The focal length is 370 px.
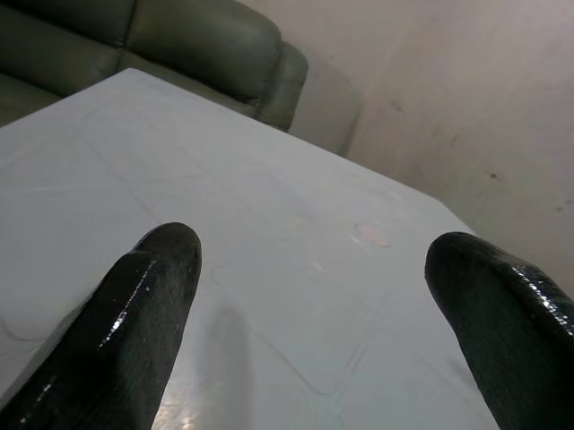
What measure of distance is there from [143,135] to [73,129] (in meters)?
0.08

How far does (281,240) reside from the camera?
33.3 centimetres

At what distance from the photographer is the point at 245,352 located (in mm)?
197

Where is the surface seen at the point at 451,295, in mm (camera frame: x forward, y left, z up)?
(90, -40, -19)

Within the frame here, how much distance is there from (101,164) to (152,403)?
27.7 cm

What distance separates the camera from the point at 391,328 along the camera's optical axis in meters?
0.29

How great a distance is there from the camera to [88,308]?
0.06 metres

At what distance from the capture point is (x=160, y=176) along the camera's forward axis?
1.095 ft

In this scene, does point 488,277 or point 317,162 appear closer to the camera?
point 488,277

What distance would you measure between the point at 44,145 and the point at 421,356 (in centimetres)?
33.7

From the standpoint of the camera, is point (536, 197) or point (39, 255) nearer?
point (39, 255)

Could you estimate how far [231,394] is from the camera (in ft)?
0.56

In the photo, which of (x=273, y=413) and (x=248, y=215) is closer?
(x=273, y=413)

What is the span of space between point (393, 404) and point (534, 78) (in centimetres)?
102.0

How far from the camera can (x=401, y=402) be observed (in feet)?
0.71

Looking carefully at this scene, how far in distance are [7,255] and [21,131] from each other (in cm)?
16.0

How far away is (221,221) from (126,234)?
8.9 centimetres

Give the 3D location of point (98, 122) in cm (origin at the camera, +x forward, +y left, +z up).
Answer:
(37.8, 20.2, 10.0)

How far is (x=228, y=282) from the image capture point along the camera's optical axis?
0.795 ft

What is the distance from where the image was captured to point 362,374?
0.22m

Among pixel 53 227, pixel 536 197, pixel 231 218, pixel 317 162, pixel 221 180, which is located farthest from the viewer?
pixel 536 197

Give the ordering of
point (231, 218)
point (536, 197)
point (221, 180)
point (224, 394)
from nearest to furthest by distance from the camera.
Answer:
point (224, 394)
point (231, 218)
point (221, 180)
point (536, 197)

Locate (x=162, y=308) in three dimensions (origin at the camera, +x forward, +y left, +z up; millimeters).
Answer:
(73, 26, -19)
